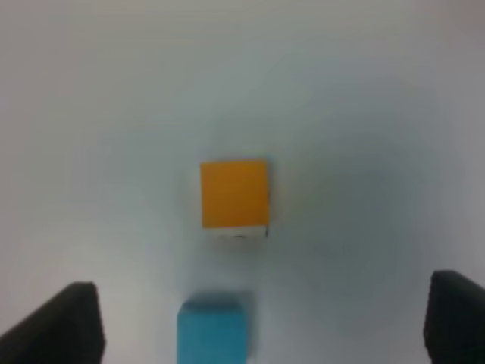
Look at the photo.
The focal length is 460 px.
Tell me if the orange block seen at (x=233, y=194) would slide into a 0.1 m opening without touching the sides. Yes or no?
Yes
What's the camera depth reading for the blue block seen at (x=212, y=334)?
Its depth is about 0.268 m.
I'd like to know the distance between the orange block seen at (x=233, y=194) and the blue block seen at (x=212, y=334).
Just about 0.082 m.
